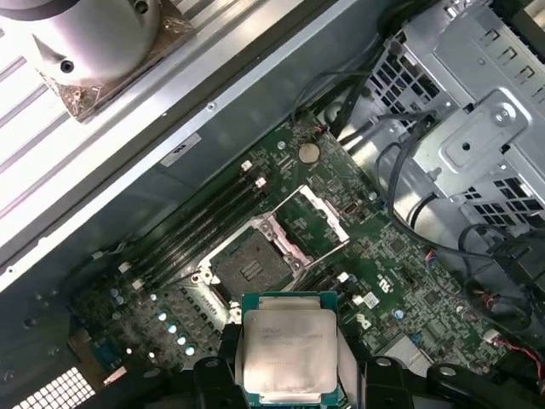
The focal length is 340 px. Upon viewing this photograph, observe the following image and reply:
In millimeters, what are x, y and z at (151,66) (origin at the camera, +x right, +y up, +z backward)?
(-129, 153, -362)

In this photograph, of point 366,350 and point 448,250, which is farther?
point 448,250

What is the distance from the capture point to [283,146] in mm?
329

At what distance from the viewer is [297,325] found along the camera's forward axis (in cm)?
15.6

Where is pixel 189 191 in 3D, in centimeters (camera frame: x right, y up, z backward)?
(-7.4, 1.6, -31.0)

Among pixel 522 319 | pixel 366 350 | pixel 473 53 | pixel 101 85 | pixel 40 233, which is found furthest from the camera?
pixel 101 85

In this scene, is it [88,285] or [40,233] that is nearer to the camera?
[40,233]

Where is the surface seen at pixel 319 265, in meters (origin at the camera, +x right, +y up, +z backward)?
(0.047, -0.054, -0.323)

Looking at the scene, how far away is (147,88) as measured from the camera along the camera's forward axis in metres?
0.363

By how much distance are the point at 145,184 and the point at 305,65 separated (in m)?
0.142

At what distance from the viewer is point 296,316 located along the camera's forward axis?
156 mm

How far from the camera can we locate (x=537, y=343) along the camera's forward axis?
0.992 feet

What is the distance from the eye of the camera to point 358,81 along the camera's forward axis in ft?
1.101

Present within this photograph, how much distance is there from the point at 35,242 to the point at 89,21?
0.677ft

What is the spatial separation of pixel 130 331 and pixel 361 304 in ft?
0.727

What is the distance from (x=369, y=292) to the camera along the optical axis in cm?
32.0

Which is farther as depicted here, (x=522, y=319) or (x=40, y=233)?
(x=522, y=319)

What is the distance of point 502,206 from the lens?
0.951ft

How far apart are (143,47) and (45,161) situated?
0.526ft

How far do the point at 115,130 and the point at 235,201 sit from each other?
15.7 cm

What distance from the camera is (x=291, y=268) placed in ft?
1.040

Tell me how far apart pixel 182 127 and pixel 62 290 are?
0.644ft

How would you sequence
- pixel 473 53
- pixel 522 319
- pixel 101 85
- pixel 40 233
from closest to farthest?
pixel 40 233, pixel 473 53, pixel 522 319, pixel 101 85
